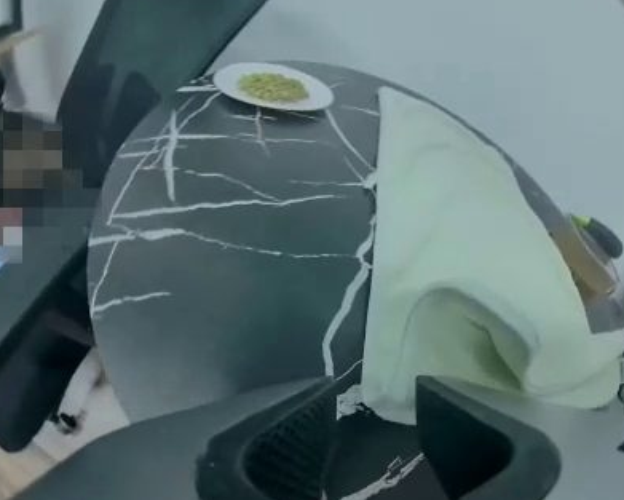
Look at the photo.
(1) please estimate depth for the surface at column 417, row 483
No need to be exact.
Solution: 3 in
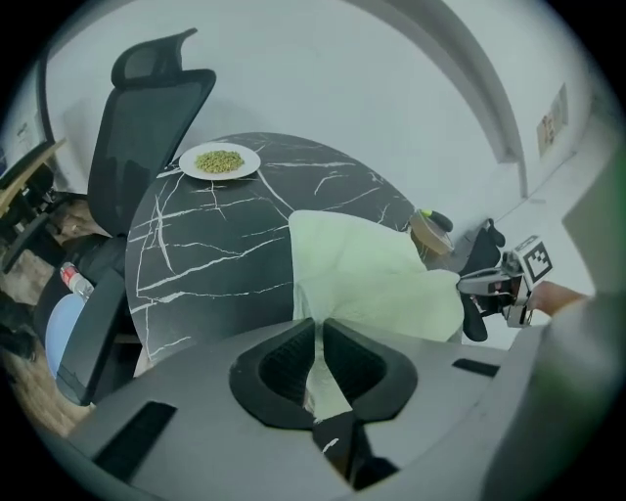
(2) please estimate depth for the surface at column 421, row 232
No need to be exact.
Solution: 14 in
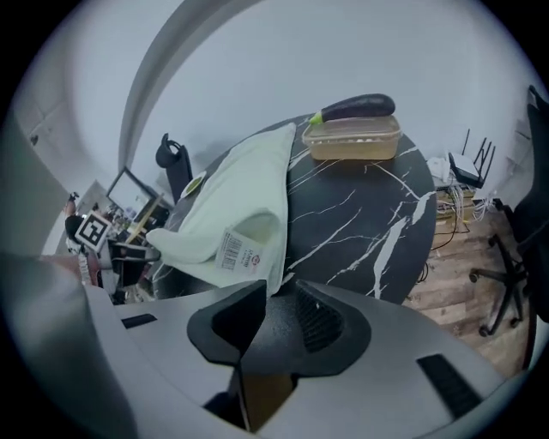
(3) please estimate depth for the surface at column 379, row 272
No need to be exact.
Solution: 4 in
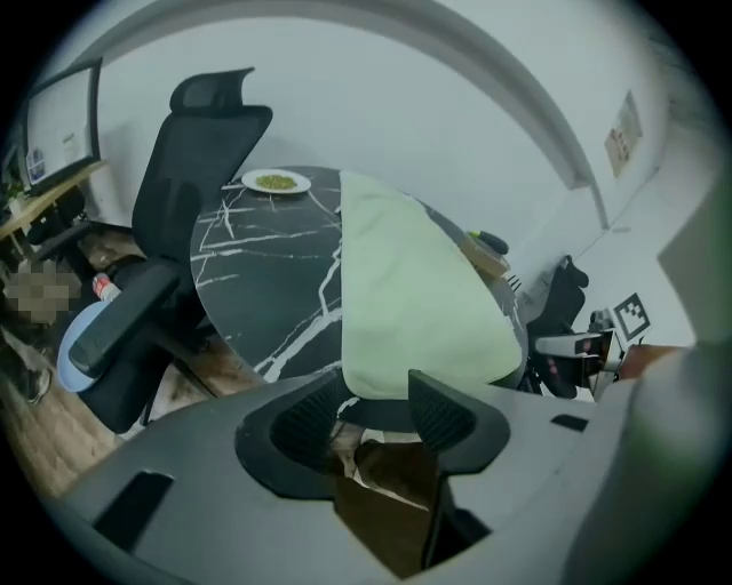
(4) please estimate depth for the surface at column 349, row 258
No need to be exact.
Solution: 9 in
